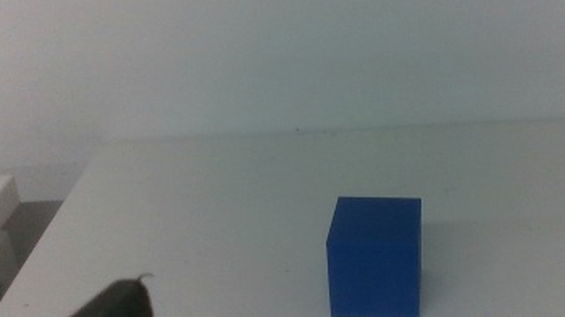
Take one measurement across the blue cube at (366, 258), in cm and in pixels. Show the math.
Real size ≈ 5.0 cm
Edge pixels: (328, 258), (420, 258)
Apparent size = 420 - 328 = 92 px
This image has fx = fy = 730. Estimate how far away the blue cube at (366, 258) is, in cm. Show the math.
Distance = focal length * real size / apparent size = 730 * 5.0 / 92 = 39.7 cm
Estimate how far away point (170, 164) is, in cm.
59.9
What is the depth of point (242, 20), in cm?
59.8
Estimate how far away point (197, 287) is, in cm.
44.8
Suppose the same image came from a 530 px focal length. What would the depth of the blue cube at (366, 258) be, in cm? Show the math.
Distance = focal length * real size / apparent size = 530 * 5.0 / 92 = 28.8 cm
